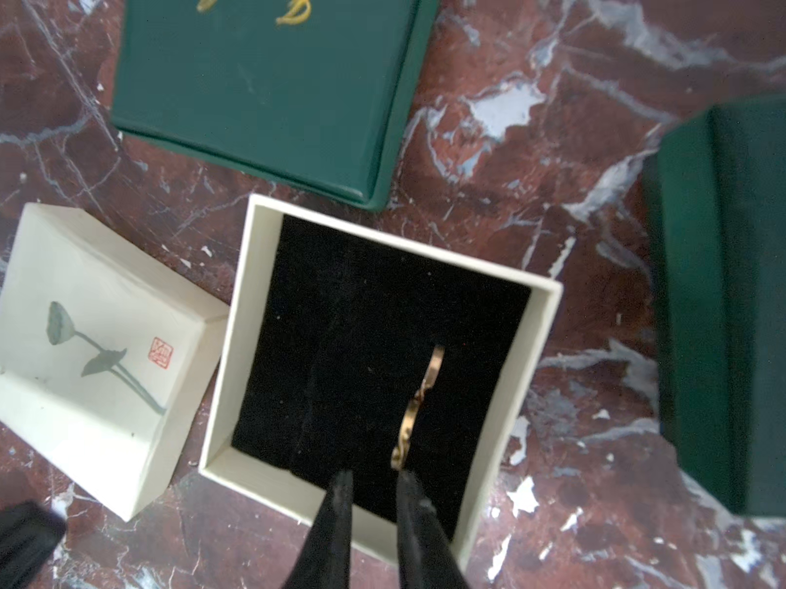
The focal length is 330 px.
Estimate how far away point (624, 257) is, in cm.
10.4
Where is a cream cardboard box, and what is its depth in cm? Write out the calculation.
Pixel: (105, 336)
Edge pixels: (0, 297), (191, 422)
Apparent size = sqrt((191 - 0)^2 + (422 - 297)^2) = 228 px
Actual size ≈ 9.1 cm
Distance from the camera = focal length * actual size / apparent size = 330 * 9.1 / 228 = 13.2 cm
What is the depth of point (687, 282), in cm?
8.0
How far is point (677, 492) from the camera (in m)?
0.107
